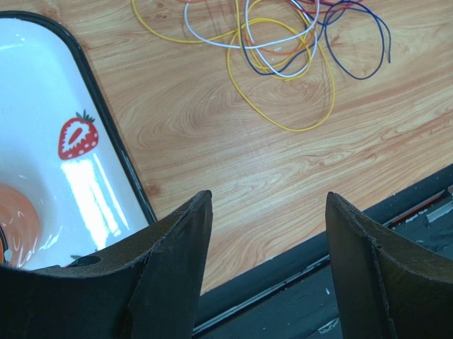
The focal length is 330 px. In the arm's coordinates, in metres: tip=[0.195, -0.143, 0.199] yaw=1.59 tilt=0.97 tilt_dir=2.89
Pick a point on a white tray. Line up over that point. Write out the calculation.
White tray: at (1, 95)
Spot straight below the gripper: (198, 185)
Gap right in the image ~ -0.161 m
Gap up in the image ~ 0.072 m
Image right, in the arm's axes = (cos(yaw), sin(yaw)) = (cos(1.59), sin(1.59)) = (-0.019, 1.000)
Image up, in the arm's axes = (-sin(yaw), cos(yaw)) = (-1.000, -0.019)
Move = gap right * image right + gap up * image up = -0.161 * (-0.019, 1.000) + 0.072 * (-1.000, -0.019) = (-0.069, -0.162) m
New position = tip + move = (0.195, -0.143) + (-0.069, -0.162) = (0.126, -0.305) m
Length of the move = sqrt((-0.069)**2 + (-0.162)**2) = 0.176 m
Lined up before the move (within 0.02 m)? 0.176 >= 0.02, so no
